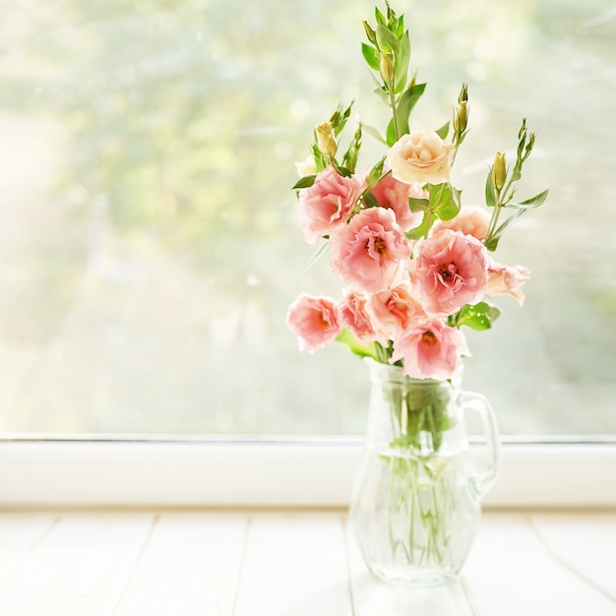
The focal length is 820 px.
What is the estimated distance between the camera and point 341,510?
124 cm

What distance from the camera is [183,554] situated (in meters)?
1.06

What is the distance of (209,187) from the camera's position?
1281 mm

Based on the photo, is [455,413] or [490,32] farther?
[490,32]

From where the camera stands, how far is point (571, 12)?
1256 millimetres

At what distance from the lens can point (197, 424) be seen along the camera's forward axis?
132 cm

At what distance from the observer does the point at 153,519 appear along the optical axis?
119 centimetres

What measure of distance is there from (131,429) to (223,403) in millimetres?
153

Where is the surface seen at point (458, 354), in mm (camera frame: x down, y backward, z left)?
(48, -849, -155)

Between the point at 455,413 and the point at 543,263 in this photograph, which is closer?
the point at 455,413

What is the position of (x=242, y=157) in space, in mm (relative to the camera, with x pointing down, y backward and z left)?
(-233, -1278, 102)

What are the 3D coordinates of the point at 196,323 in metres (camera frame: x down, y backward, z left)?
(0.02, -1.31, 0.18)

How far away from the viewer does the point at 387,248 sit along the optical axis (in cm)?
81

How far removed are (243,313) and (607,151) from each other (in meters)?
0.62

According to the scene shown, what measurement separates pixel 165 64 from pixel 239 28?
126 millimetres

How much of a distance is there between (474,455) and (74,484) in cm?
61

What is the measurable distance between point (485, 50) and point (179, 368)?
687 millimetres

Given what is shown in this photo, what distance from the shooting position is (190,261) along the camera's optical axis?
1294 millimetres

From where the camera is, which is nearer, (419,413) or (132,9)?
(419,413)

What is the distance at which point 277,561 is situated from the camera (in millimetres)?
1046

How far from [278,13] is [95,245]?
456 millimetres
